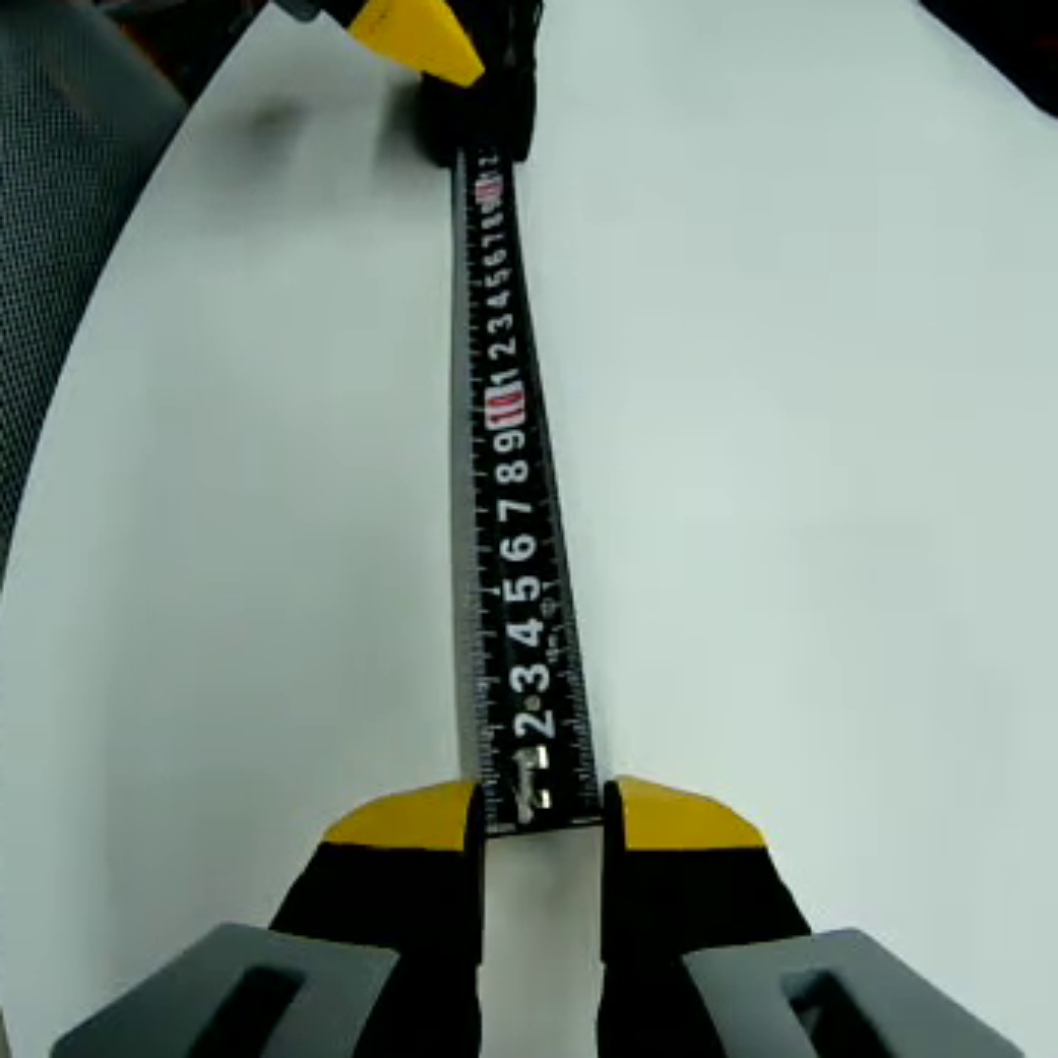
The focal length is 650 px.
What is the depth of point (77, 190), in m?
0.238
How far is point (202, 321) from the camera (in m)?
0.199
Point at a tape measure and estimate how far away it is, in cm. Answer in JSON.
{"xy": [532, 754], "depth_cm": 11.4}
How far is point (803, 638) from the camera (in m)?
0.148
